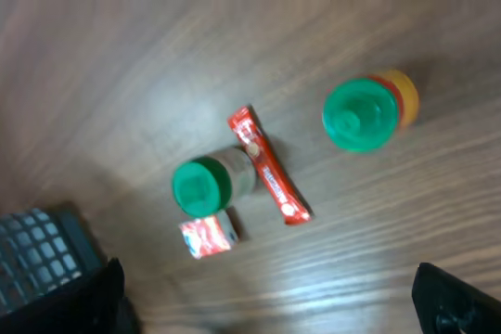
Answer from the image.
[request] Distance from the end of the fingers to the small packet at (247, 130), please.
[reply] about 28.2 cm
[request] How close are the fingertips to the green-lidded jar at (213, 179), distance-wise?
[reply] about 22.0 cm
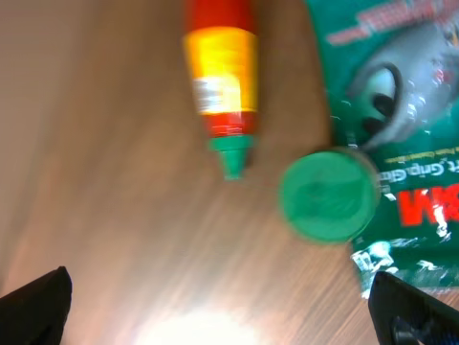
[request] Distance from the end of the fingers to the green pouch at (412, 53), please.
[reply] about 27.2 cm
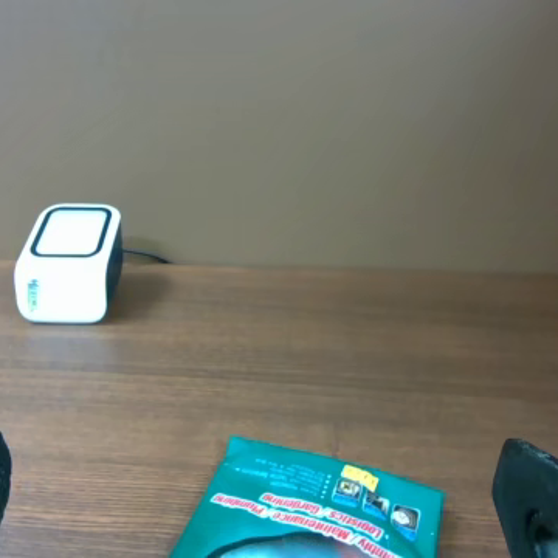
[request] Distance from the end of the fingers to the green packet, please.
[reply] about 21.0 cm
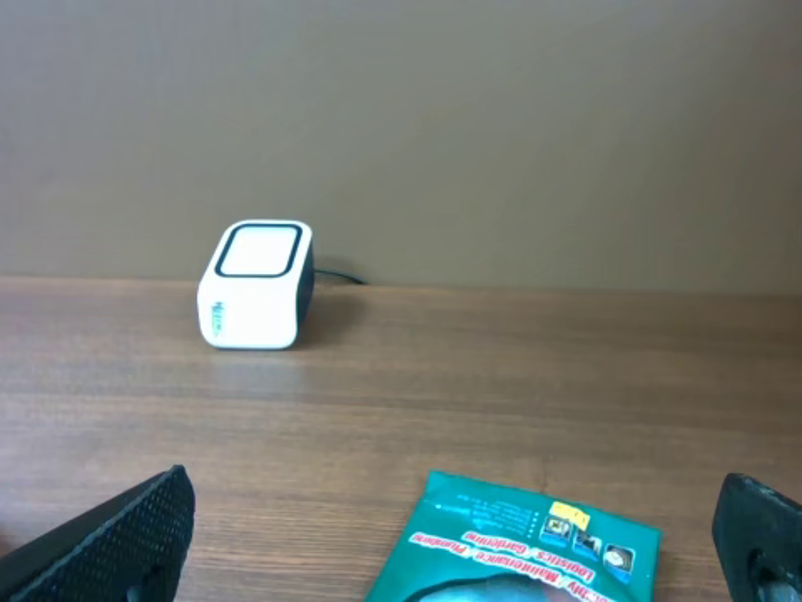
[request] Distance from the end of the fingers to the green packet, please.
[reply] about 21.0 cm
